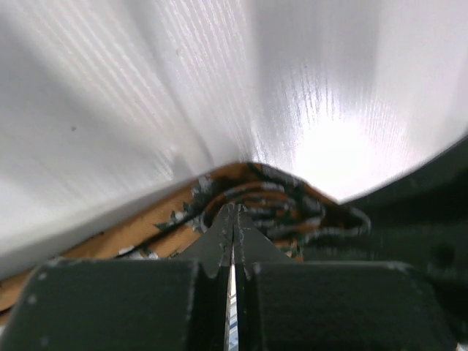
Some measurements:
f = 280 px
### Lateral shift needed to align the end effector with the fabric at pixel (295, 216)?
right: 3.4 centimetres

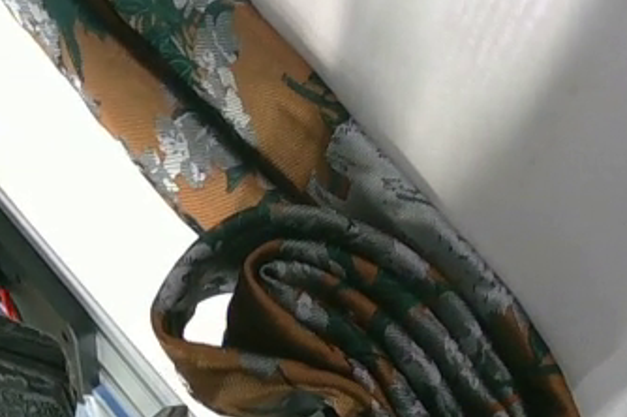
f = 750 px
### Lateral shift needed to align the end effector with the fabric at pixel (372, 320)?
right: 2.1 centimetres

